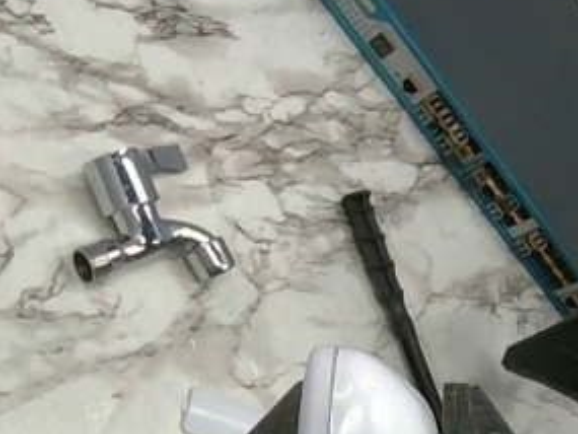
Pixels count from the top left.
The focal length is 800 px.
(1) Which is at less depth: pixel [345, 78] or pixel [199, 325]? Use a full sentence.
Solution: Of pixel [345, 78] and pixel [199, 325], the camera is closer to pixel [199, 325].
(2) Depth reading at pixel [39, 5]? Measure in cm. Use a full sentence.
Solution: From the lens, pixel [39, 5] is about 46.4 centimeters away.
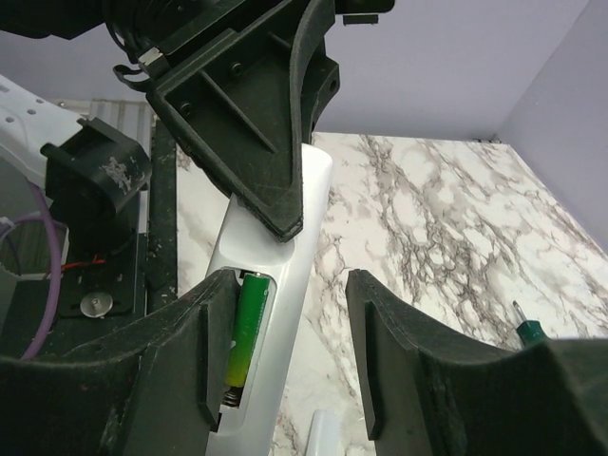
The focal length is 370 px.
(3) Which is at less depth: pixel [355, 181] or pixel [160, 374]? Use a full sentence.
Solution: Of pixel [355, 181] and pixel [160, 374], the camera is closer to pixel [160, 374].
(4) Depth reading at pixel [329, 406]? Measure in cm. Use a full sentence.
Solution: From the lens, pixel [329, 406] is about 37.5 centimeters away.
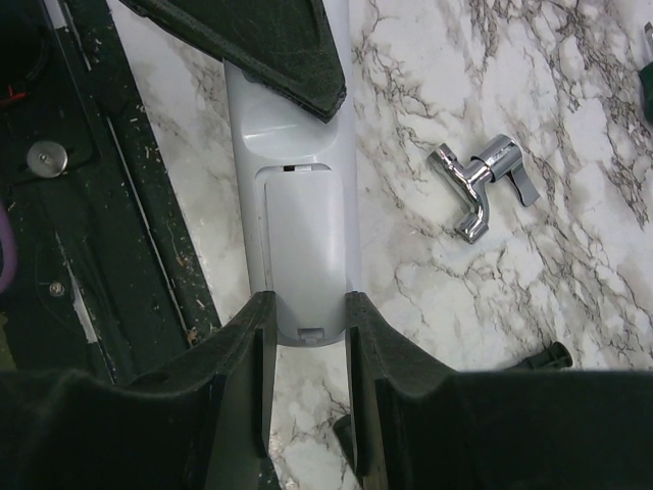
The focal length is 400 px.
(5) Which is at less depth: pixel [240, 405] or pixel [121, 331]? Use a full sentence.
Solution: Of pixel [240, 405] and pixel [121, 331], the camera is closer to pixel [240, 405].
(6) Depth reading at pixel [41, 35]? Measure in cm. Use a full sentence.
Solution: From the lens, pixel [41, 35] is about 30.6 centimeters away.
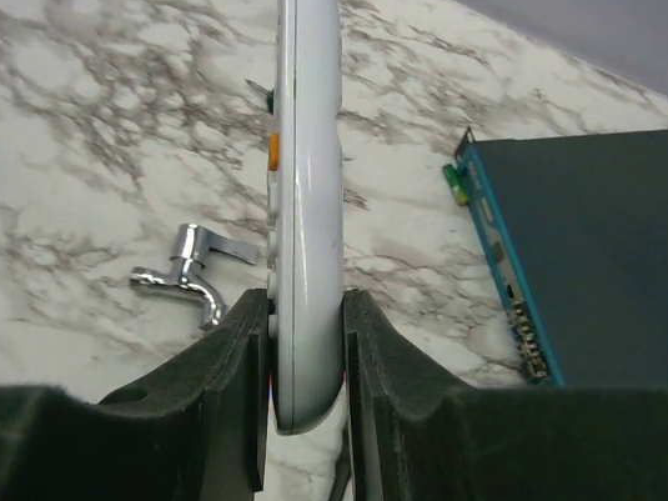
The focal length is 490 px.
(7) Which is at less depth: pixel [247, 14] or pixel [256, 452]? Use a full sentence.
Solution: Of pixel [247, 14] and pixel [256, 452], the camera is closer to pixel [256, 452].
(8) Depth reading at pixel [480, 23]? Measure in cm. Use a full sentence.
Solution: From the lens, pixel [480, 23] is about 58.7 centimeters away.
